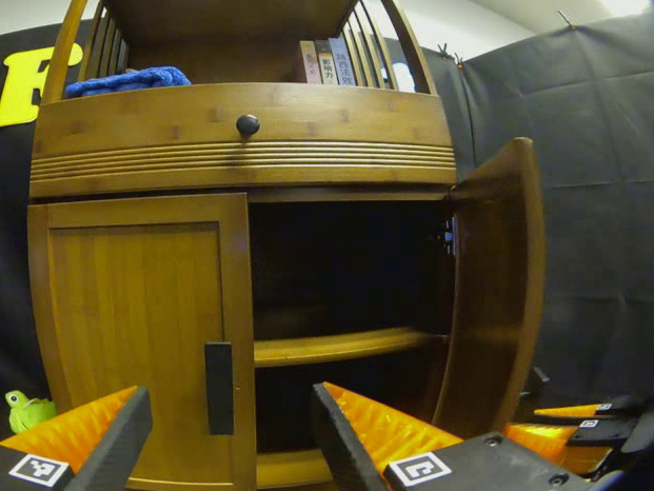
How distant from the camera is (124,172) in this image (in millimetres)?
324

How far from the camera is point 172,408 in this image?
0.35 metres

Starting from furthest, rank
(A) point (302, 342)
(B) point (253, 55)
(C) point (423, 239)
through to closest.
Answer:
(B) point (253, 55) → (C) point (423, 239) → (A) point (302, 342)

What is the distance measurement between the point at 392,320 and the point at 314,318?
13.4cm

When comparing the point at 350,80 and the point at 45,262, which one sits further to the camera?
the point at 350,80

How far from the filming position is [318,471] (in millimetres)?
457

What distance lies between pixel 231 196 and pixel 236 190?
0.01 metres

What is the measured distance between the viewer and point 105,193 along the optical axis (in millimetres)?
322

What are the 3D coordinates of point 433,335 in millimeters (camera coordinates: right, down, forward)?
(156, 139, 444)

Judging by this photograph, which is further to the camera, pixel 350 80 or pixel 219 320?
pixel 350 80

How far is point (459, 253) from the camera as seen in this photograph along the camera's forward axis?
418mm

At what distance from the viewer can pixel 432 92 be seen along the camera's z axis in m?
0.45

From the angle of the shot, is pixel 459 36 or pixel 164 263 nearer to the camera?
pixel 164 263

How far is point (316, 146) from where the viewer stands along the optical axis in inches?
15.20

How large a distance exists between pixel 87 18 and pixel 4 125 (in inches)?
20.05

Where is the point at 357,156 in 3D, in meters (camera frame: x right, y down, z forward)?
(0.041, -0.121, 0.399)

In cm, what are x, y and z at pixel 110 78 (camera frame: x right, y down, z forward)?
(-29.4, -28.1, 35.5)

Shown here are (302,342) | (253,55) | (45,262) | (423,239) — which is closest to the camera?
(45,262)

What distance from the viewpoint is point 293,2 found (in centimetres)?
59.1

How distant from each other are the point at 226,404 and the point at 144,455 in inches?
7.54

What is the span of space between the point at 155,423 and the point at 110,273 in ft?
0.79

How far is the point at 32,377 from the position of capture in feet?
1.99

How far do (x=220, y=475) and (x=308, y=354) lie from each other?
26.7 centimetres
